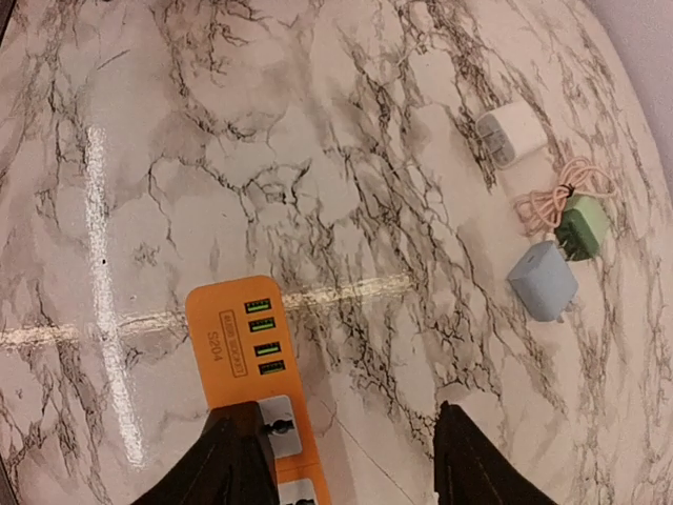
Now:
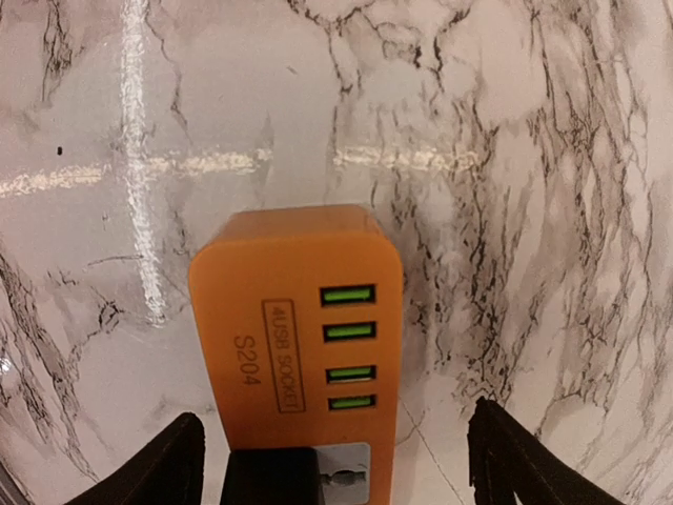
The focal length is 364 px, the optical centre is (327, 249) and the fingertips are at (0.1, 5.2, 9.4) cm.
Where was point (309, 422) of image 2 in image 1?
[250, 382]
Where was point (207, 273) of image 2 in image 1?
[194, 302]
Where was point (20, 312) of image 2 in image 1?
[67, 364]
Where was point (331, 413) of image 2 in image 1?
[262, 375]
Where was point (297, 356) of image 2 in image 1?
[238, 340]
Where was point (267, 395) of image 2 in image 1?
[227, 366]
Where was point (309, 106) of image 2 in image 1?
[234, 232]
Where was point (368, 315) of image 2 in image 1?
[269, 314]
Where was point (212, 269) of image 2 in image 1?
[196, 300]
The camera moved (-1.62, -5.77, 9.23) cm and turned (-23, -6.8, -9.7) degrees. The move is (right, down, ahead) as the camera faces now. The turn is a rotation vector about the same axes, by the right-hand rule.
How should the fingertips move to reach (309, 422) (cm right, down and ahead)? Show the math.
In image 1: (250, 382)
Lens distortion: large, but it mostly cancels out here
With the camera's turn undone = (250, 382) rotated by (23, 6.8, 9.7) degrees = (290, 220)
Parallax in y = 220 - 422 = -202 px
Pixels from centre = 220 - 249 = -29 px
Depth = (focal length * move down - pixels from centre * move ahead) / parallax = (364 * (-5.77) - (-29) * 9.23) / (-202) = (-2100.28 - (-267.67)) / (-202) = -1832.61 / (-202) = 9.1 cm
Right of the camera ~ -0.5 cm
Down from the camera ~ 4.6 cm
Offset = (right, down, depth) - fingertips = (-0.5, 4.6, 9.1) - (0.1, 5.2, 9.4) = (-0.6, -0.6, -0.3) cm
Between the fingers? yes
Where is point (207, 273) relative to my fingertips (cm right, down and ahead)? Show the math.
In image 1: (194, 302)
Lens distortion: small
With the camera's turn undone = (194, 302) rotated by (23, 6.8, 9.7) degrees = (243, 135)
Parallax in y = 135 - 273 = -138 px
Pixels from centre = 135 - 249 = -114 px
Depth = (focal length * move down - pixels from centre * move ahead) / parallax = (364 * (-5.77) - (-114) * 9.23) / (-138) = (-2100.28 - (-1052.22)) / (-138) = -1048.06 / (-138) = 7.6 cm
Right of the camera = (x - centre x) * depth / focal length = (207 - 327) * 7.6 / 364 = -2.5 cm
Down from the camera = (y - centre y) * depth / focal length = (273 - 249) * 7.6 / 364 = 0.5 cm
Offset = (right, down, depth) - fingertips = (-2.5, 0.5, 7.6) - (0.1, 5.2, 9.4) = (-2.6, -4.7, -1.8) cm
Between the fingers? no
